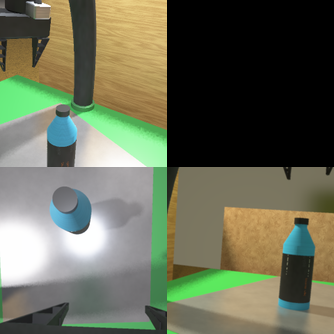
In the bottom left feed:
Question: Camera distance of the bottle seen at (x=68, y=206) (millimetres)? Leave out the unit.
Answer: 173

Question: Camera distance of the surface at (x=3, y=290) (millimetres)? Leave out the unit.
Answer: 377

Question: Camera distance of the surface at (x=158, y=250) (millimetres)? Leave out the unit.
Answer: 358

Question: Camera distance of the surface at (x=117, y=206) (millimetres)? Leave out the unit.
Answer: 354

Question: Camera distance of the surface at (x=121, y=310) (millimetres)? Leave out the unit.
Answer: 371

Question: Camera distance of the surface at (x=102, y=268) (millimetres)? Leave out the unit.
Answer: 365

Question: Find the distance between the surface at (x=164, y=212) and the camera. I need it in millimetres. Leave out the unit.
Answer: 351

Question: I want to know how far the surface at (x=47, y=233) is from the camera. I need it in millimetres. Leave out the unit.
Answer: 365

